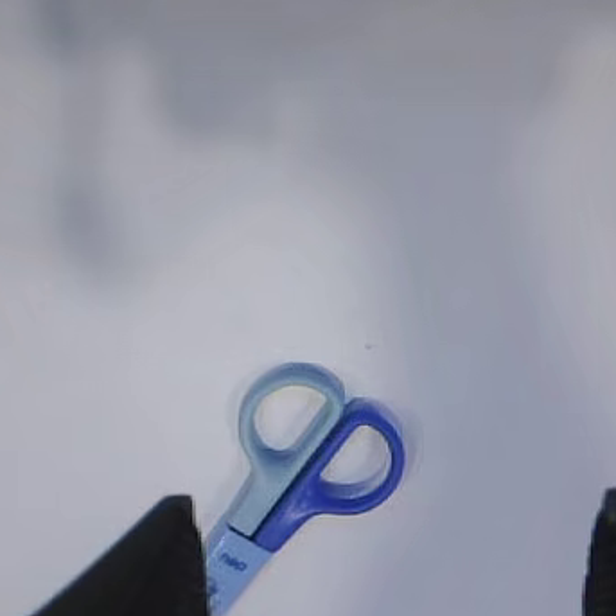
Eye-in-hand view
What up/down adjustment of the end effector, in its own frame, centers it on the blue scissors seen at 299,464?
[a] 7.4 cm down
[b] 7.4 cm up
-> a
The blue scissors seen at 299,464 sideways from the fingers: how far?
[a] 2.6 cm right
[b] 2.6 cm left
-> b
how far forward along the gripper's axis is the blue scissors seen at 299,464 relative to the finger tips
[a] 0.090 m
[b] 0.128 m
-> b
